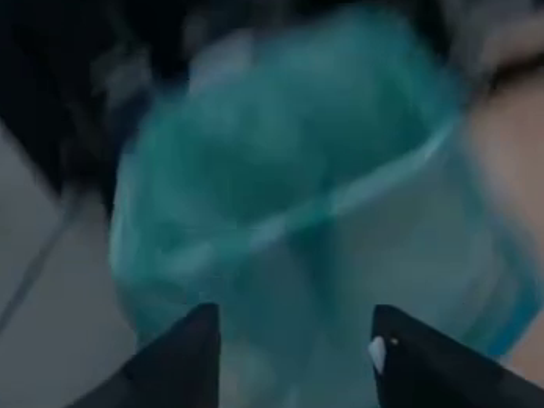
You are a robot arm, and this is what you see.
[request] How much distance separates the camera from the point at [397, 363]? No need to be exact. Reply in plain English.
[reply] Somewhere near 85mm.
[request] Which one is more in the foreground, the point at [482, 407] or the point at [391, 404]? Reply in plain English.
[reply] That's the point at [482, 407].
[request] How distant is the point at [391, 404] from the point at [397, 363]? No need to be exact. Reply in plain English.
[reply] Around 10mm, point to point.
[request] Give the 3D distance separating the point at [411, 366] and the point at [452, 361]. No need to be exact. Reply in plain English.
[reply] My estimate is 7mm.
